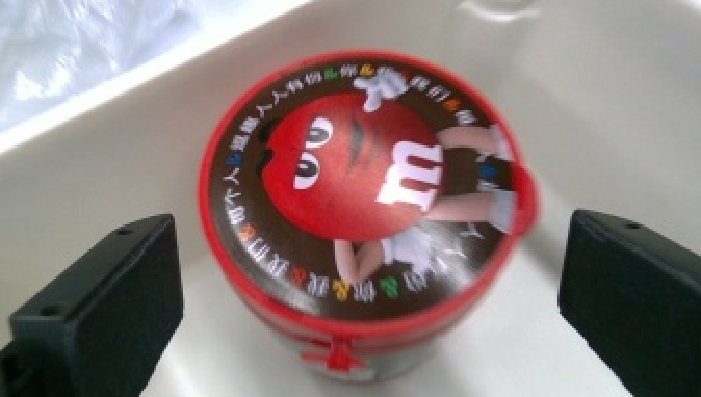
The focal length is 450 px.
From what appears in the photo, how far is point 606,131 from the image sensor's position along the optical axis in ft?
0.455

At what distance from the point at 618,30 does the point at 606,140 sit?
34 mm

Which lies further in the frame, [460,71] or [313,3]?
[460,71]

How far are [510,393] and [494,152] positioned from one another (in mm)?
90

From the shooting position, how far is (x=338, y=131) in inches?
3.63

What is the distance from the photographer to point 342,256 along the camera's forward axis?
0.082m

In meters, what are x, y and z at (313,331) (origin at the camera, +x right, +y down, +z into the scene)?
(-0.007, 0.023, 0.079)

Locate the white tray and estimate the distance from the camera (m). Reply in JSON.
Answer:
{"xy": [622, 77], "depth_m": 0.126}

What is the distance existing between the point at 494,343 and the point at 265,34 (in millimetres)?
117

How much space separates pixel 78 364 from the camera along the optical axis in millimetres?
57

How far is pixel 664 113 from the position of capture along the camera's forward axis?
0.122 meters

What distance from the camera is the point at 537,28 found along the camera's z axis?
5.47 inches

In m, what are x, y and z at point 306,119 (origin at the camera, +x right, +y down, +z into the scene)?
(-0.009, -0.016, 0.094)

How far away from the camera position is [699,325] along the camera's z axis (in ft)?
0.210

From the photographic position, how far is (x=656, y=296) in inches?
2.80

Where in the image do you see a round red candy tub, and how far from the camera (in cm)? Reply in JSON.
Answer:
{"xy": [365, 173], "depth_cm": 8.8}

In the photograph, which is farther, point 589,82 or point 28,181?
point 589,82

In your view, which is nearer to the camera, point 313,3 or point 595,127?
point 313,3

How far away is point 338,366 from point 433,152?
0.147 feet
